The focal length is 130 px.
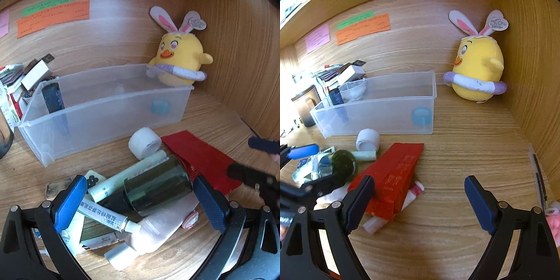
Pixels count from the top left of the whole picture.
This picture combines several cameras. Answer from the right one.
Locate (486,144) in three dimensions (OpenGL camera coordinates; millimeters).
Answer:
(112, -7, -205)

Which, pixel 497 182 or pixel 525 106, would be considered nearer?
pixel 497 182

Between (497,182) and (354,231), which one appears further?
(497,182)

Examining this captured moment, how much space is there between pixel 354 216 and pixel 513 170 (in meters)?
0.202

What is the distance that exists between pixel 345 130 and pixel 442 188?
8.49 inches

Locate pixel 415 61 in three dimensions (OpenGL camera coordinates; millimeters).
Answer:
(-13, 251, -373)

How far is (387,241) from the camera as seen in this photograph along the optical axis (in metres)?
0.110

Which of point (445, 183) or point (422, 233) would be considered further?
point (445, 183)

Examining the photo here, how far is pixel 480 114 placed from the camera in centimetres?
27.2

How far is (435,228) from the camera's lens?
11.9 cm

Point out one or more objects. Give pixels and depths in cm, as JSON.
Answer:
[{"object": "flat red cardboard box", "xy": [391, 177], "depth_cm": 13.5}, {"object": "small bowl", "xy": [353, 90], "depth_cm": 34.0}]

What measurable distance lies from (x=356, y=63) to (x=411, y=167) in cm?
39.9

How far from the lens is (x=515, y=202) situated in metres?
0.123

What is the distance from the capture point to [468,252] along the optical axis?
9.3 cm

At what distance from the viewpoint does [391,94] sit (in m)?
0.343

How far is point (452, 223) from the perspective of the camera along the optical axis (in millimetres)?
121

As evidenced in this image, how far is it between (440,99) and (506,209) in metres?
0.314

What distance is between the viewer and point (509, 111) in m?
0.274
